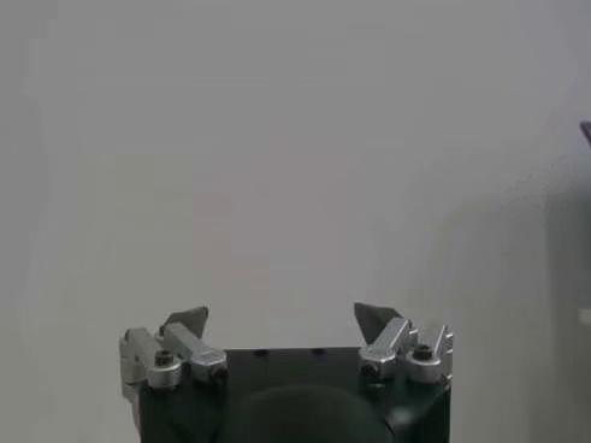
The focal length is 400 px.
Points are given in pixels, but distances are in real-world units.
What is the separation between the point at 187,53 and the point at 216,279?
0.998 ft

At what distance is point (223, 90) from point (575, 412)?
0.677m

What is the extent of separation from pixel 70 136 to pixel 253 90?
0.801 feet

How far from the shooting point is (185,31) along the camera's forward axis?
528mm

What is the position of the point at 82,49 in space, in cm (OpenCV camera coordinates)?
(-27.3, -21.9, 49.2)

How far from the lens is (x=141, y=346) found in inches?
6.07

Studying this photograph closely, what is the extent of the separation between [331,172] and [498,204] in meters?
0.264

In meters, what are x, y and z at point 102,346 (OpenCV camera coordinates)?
(-0.235, 0.152, 0.466)

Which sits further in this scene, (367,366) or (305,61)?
(305,61)

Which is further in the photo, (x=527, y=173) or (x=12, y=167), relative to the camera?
(x=527, y=173)

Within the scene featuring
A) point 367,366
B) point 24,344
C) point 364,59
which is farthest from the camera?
point 364,59

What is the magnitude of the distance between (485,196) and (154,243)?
1.577 feet

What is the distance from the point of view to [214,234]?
511mm

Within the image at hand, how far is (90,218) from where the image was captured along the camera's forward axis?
0.479 m

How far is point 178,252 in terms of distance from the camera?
0.499 m

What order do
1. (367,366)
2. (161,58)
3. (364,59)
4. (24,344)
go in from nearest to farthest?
(367,366) < (24,344) < (161,58) < (364,59)

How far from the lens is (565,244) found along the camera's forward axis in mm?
625

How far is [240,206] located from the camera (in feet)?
1.716

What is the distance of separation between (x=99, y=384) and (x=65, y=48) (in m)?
0.420

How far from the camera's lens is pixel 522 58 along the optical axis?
25.78 inches

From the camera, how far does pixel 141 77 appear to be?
509mm

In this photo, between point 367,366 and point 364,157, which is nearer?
point 367,366

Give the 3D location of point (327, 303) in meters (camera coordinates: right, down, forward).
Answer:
(0.043, 0.110, 0.533)
